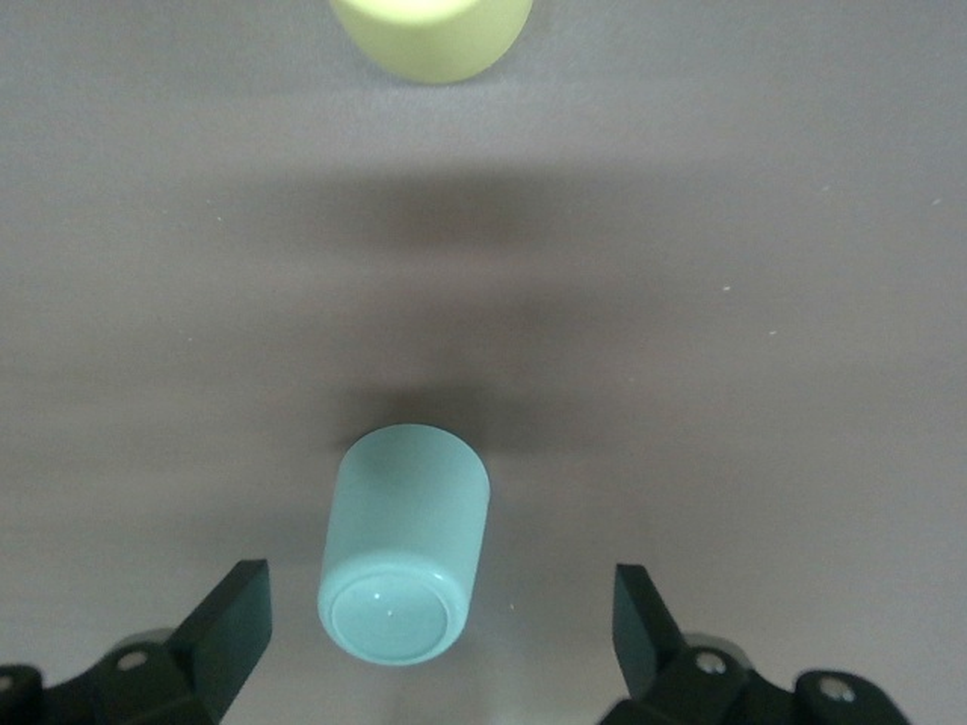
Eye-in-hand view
- Could you tell me whether the cup at <405, 552> would fit into a gap 10 centimetres wide? Return a boolean.
- True
- Along its longest axis, how long is the cup at <405, 552>? Answer in cm.
- 10.0 centimetres
- Can you tell how far the cup at <405, 552> is from the camera? Answer in cm.
- 21.2 centimetres
